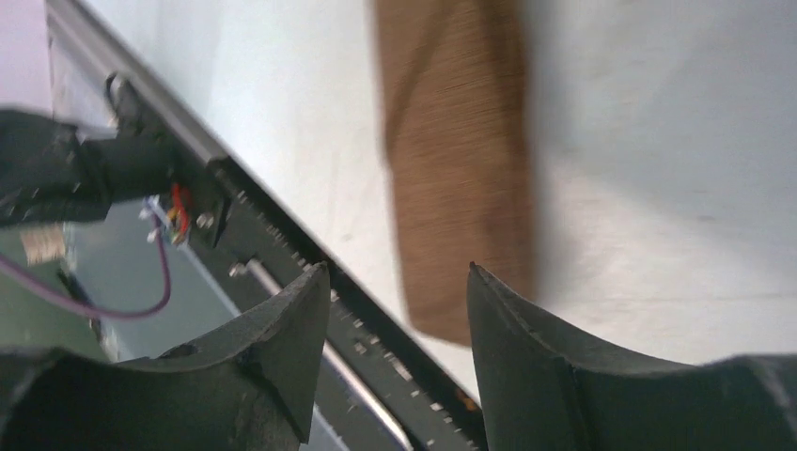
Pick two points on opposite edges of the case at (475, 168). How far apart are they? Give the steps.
Real span ≈ 7.5 cm
Edge pixels: (389, 176), (530, 163)
Apparent span = √((530 − 389)² + (176 − 163)²) = 142 px
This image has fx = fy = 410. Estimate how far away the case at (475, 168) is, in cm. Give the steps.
Depth = focal length × real span ÷ apparent span = 410 × 7.5 ÷ 142 = 21.7 cm
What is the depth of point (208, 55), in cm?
33.5
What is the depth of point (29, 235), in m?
0.65
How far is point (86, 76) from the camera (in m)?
0.48
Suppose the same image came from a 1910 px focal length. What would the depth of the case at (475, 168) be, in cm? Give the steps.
Depth = focal length × real span ÷ apparent span = 1910 × 7.5 ÷ 142 = 100.9 cm
